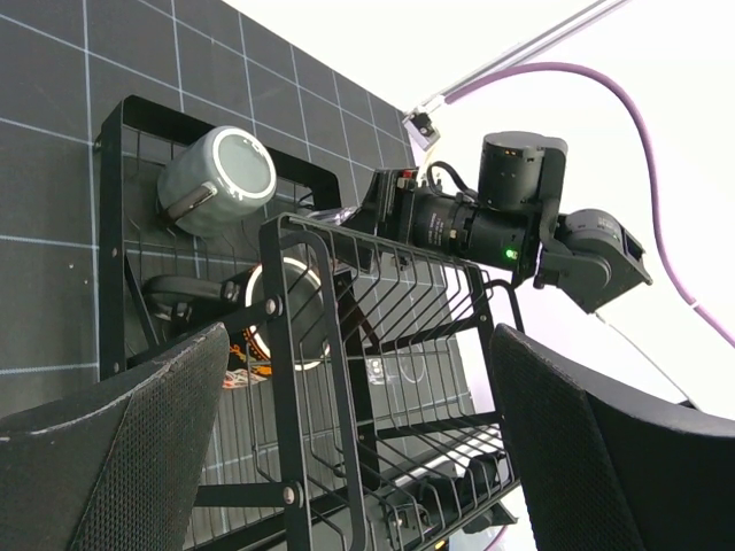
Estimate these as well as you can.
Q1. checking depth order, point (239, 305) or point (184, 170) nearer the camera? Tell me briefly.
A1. Point (239, 305) is in front.

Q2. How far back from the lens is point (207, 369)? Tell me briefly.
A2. The camera is 0.123 meters from point (207, 369).

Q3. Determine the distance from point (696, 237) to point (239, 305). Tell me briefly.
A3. Just about 0.753 meters.

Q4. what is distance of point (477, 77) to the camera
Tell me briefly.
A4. The camera is 0.965 meters from point (477, 77).

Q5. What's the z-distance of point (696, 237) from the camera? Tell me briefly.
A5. 0.736 meters from the camera.

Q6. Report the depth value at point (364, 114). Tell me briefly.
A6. Around 0.883 meters.

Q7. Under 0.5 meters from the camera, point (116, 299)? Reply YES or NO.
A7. YES.

